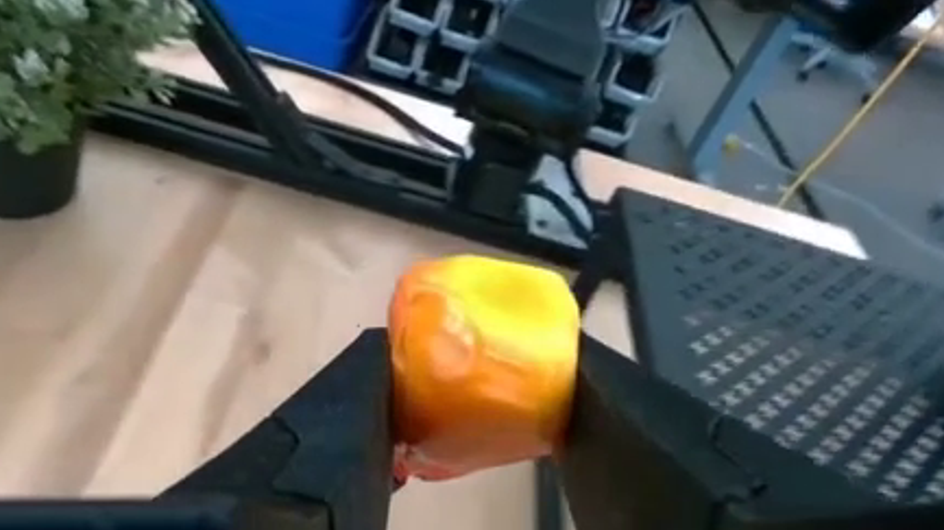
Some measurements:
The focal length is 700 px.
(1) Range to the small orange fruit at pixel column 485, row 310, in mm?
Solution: Looks like 87 millimeters.
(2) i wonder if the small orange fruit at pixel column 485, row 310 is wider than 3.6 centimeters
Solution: No.
